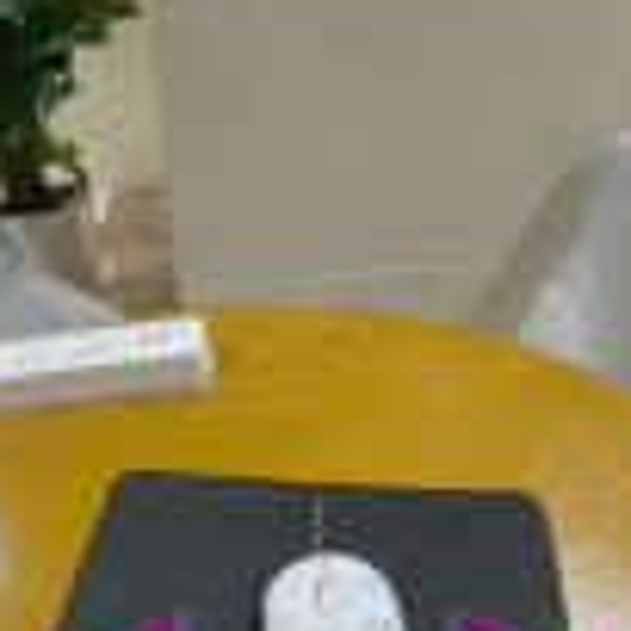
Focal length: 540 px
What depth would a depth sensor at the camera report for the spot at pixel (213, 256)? 0.829 m
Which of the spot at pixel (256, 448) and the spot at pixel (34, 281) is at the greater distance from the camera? The spot at pixel (34, 281)
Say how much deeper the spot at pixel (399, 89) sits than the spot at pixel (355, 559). 0.528 m
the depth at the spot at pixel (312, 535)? 0.256 m
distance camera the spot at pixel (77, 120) 2.804 m
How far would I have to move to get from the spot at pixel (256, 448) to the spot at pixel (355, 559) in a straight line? 0.105 m
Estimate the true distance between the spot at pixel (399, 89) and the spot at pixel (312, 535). 0.685 m
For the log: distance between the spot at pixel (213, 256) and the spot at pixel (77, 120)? 2.563 m
